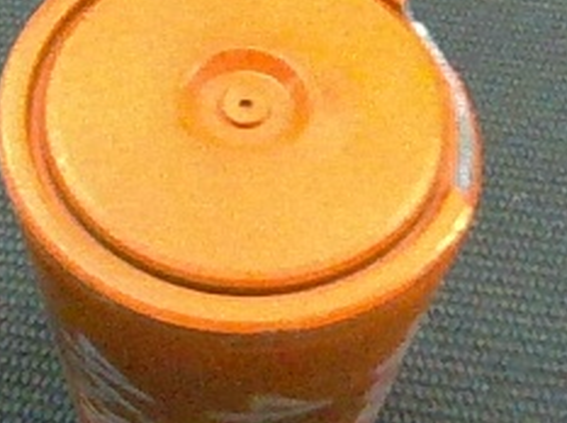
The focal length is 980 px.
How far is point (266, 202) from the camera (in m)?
0.083
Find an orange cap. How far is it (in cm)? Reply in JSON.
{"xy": [237, 139], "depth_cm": 8.6}
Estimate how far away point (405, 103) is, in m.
0.090
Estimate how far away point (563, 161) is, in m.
0.187
